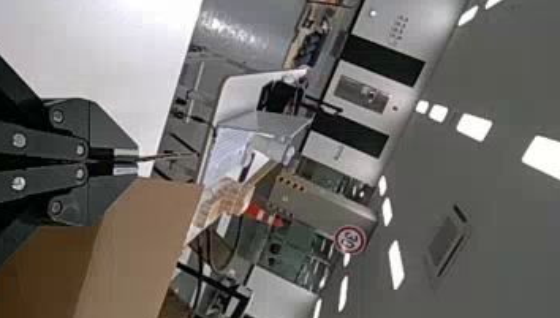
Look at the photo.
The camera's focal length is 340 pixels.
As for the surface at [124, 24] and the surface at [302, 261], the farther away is the surface at [302, 261].
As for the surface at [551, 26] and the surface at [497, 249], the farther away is the surface at [551, 26].
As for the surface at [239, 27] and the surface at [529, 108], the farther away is the surface at [529, 108].
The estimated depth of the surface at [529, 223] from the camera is 2.8m.
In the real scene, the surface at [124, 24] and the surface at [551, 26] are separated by 5.2m, point to point.
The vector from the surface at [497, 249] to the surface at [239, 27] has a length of 3.0m.
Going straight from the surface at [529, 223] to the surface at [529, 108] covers 1.5m.
